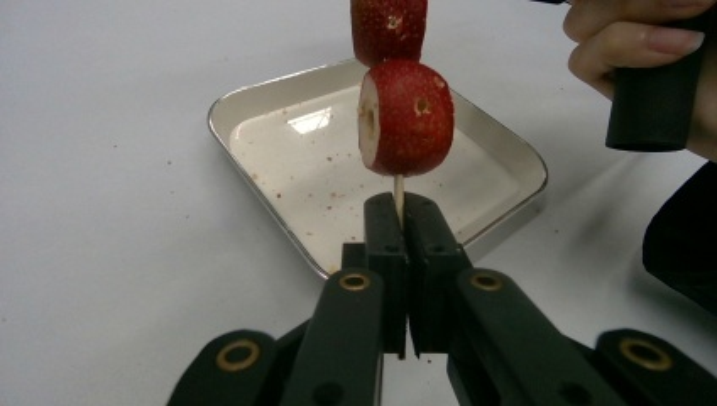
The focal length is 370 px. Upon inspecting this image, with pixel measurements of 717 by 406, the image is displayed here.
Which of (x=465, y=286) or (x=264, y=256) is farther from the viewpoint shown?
(x=264, y=256)

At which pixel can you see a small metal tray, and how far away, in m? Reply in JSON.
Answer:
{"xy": [288, 159], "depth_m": 0.203}

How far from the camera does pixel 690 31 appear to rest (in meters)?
0.118

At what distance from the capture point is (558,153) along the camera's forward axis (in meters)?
0.247

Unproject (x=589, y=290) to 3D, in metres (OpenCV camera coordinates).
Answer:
(0.112, 0.042, 0.177)

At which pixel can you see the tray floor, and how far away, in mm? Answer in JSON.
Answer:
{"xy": [330, 197], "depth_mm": 189}

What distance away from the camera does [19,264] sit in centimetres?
14.8

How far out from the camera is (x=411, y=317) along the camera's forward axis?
0.082 metres

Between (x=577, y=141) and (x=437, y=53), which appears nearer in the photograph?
(x=577, y=141)

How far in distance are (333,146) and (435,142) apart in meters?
0.134

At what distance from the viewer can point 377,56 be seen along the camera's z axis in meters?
0.096

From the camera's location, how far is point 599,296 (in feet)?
0.574

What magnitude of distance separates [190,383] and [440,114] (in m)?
0.072

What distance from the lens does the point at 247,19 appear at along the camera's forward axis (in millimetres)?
310

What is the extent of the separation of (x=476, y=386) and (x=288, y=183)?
145mm

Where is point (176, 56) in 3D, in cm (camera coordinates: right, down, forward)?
(-13.0, -10.5, 26.0)

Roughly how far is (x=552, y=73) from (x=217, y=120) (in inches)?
11.23

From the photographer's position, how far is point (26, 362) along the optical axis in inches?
4.98

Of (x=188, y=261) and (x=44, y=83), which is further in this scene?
(x=44, y=83)

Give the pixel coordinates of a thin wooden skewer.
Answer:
[398,186]
